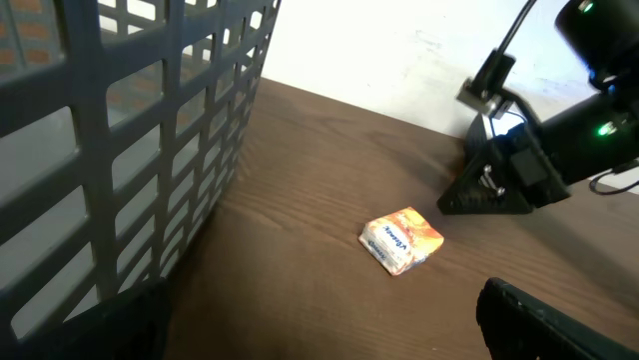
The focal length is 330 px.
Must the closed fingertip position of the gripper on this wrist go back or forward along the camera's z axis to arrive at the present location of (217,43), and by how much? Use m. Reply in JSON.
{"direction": "forward", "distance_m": 0.038}

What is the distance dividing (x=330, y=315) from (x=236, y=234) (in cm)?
11.2

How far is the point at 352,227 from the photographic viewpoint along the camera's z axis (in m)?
0.350

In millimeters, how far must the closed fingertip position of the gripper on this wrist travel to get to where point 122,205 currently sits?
69

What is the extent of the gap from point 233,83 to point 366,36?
1.373 feet

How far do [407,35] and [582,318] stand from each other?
17.46 inches

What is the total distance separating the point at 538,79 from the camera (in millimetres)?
537

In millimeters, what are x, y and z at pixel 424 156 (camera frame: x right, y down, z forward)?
(164, -39, 519)

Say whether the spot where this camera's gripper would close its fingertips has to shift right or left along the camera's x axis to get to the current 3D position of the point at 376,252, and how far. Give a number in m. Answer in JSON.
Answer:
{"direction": "right", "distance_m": 0.054}

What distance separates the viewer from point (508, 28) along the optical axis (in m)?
0.500

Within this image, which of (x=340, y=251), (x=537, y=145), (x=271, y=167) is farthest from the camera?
(x=271, y=167)

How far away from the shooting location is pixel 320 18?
1.716 ft

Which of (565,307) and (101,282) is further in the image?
(565,307)

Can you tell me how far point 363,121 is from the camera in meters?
0.559

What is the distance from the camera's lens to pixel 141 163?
11.9 centimetres

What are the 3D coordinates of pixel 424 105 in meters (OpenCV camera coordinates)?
(0.186, -0.136, 0.587)

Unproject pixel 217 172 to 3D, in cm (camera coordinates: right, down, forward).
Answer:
(-7.3, -0.6, 22.7)

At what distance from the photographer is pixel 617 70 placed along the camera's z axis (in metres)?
0.240

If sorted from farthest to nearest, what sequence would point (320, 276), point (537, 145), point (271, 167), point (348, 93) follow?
1. point (348, 93)
2. point (271, 167)
3. point (320, 276)
4. point (537, 145)

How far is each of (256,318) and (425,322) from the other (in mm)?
147

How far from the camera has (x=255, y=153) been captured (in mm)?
406

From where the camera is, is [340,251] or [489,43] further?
[489,43]

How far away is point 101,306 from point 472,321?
309 mm

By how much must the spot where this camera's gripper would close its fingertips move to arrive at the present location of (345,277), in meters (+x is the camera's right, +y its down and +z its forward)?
(0.023, 0.055, 0.202)

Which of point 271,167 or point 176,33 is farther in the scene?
point 271,167

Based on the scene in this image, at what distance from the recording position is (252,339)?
9.16 inches

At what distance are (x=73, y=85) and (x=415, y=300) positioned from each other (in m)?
0.299
